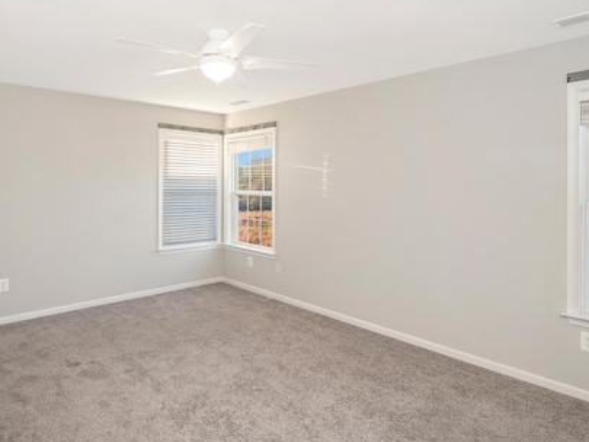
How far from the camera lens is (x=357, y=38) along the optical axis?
2.86 meters

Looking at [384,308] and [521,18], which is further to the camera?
[384,308]

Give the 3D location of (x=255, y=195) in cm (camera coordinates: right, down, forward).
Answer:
(-56, -34, 542)

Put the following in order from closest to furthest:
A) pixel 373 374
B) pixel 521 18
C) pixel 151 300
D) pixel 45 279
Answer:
pixel 521 18
pixel 373 374
pixel 45 279
pixel 151 300

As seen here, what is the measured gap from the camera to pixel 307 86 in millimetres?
4127

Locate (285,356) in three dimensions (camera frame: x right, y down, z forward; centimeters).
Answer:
(-9, 112, 338)

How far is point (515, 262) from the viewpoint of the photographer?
3.31 metres

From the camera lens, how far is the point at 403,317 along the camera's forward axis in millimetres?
3911

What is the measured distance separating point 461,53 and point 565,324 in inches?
81.0

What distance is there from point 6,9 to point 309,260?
3551 mm

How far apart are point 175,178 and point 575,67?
13.3ft

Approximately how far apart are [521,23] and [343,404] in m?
2.62

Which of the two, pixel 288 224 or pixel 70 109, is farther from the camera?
pixel 288 224

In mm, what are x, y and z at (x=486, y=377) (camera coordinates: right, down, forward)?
(1382, 1158, 3275)

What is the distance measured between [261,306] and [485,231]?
2427 millimetres

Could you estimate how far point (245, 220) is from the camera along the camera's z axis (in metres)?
5.62

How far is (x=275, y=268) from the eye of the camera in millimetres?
5048

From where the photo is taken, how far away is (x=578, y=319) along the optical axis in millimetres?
3046

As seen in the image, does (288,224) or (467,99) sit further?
(288,224)

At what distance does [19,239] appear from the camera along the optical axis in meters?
3.75

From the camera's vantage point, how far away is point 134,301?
15.1 feet

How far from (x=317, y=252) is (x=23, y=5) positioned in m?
3.44

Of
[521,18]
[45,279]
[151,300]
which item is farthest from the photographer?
[151,300]
